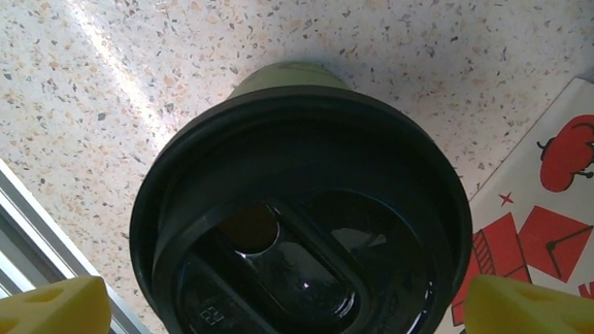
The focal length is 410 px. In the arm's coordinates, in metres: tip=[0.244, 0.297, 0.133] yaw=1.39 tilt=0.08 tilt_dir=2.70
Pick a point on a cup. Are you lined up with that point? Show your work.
Cup: at (299, 235)
Spot straight below the gripper: (285, 282)
Gap right in the image: about 0.004 m
Gap up in the image: about 0.014 m
Image right, in the arm's axes = (cos(yaw), sin(yaw)) = (cos(1.39), sin(1.39)) = (0.180, 0.984)
Image up, in the arm's axes = (-sin(yaw), cos(yaw)) = (-0.984, 0.180)
Move = gap right * image right + gap up * image up = 0.004 * (0.180, 0.984) + 0.014 * (-0.984, 0.180) = (-0.013, 0.006) m
Goal = tip + move = (0.244, 0.297) + (-0.013, 0.006) = (0.231, 0.303) m
Length of the move = sqrt((-0.013)^2 + 0.006^2) = 0.014 m
Lined up (within 0.02 m)? 0.014 < 0.02, so yes
